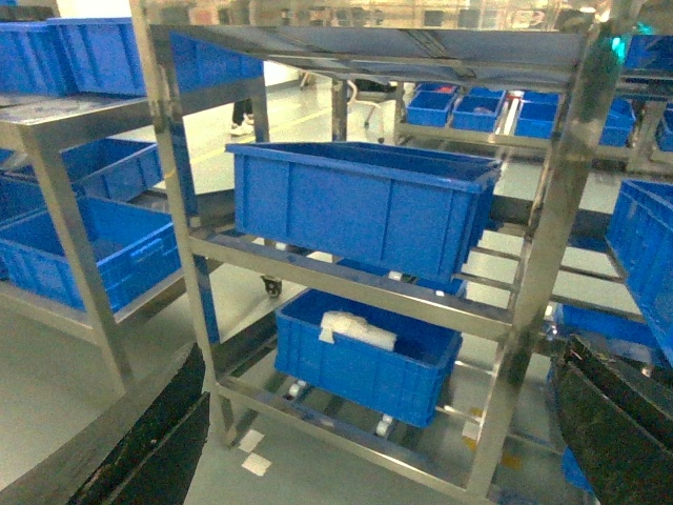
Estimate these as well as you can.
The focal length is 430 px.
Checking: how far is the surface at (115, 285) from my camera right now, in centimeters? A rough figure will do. Around 107 cm
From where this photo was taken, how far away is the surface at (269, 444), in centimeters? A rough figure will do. Around 121 cm
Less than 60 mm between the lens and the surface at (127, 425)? No
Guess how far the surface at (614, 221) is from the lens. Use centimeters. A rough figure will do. Around 109 cm
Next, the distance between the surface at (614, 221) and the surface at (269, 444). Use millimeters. Around 1109 mm
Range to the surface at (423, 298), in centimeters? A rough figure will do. Around 67 cm
